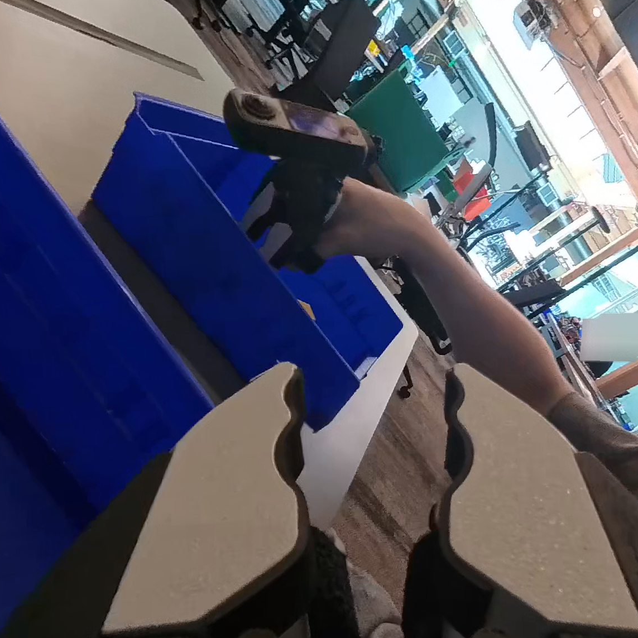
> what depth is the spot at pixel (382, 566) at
about 148.9 centimetres
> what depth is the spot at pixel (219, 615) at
about 5.8 centimetres
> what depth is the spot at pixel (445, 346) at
about 225.2 centimetres
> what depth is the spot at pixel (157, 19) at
about 87.6 centimetres
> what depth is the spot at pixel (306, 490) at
about 40.1 centimetres
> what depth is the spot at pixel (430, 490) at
about 210.6 centimetres
